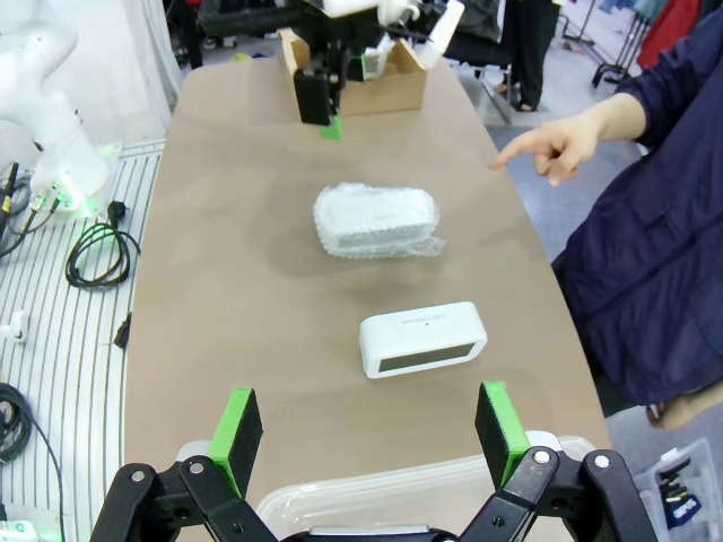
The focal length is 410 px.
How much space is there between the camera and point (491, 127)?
7.043 ft

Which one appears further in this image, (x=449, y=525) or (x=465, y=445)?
(x=465, y=445)

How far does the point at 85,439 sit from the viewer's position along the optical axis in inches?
20.34

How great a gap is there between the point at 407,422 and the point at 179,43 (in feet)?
9.22

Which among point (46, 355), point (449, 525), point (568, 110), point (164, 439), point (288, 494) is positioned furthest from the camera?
point (568, 110)

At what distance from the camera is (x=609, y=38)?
3079 millimetres

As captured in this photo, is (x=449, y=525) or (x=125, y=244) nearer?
(x=449, y=525)

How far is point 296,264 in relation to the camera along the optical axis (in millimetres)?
548

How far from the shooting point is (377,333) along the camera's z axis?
16.72 inches

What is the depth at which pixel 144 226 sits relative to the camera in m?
0.74

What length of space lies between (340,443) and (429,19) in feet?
1.39

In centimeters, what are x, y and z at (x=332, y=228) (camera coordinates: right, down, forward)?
(-3.5, -6.1, 48.8)

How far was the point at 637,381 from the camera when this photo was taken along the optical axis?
530 mm

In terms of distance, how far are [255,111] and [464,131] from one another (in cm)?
39.7

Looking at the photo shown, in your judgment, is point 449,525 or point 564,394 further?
point 564,394

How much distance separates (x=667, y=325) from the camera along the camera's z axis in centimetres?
46.1

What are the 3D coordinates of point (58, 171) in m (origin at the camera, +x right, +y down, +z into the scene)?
(-0.626, -0.224, 0.663)

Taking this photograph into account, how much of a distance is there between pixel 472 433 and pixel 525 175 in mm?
1823

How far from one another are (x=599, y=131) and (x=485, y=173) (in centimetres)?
22.9

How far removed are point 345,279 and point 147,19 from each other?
1.83m

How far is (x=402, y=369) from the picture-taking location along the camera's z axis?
0.46m

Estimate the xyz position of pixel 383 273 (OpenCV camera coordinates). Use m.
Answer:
(0.029, -0.008, 0.548)

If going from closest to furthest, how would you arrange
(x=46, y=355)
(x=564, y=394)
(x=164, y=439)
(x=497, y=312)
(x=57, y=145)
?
(x=164, y=439) < (x=564, y=394) < (x=497, y=312) < (x=46, y=355) < (x=57, y=145)
